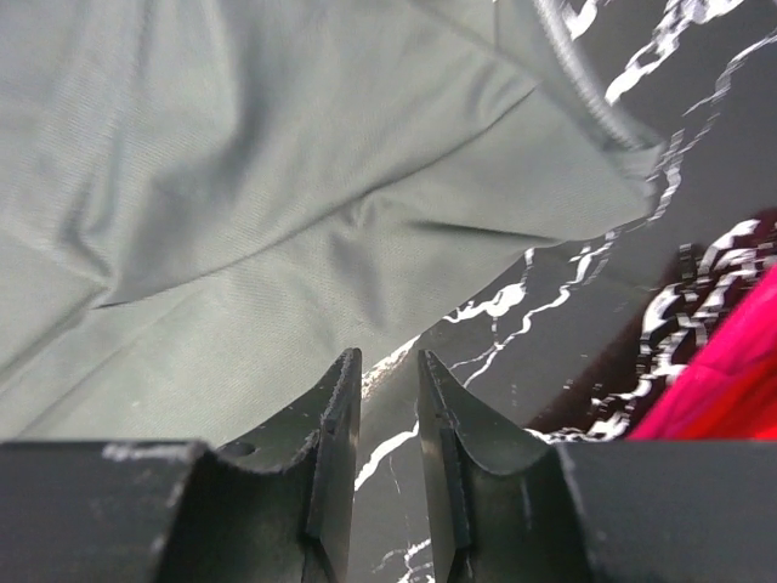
Q1. Give the lateral move that would center the gripper on the grey cloth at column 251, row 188.
A) 55 mm right
B) 55 mm left
A1. B

Q2. Advance the TCP 100 mm along its approach direction: would it remain short of the grey cloth?
A) No
B) Yes
A2. A

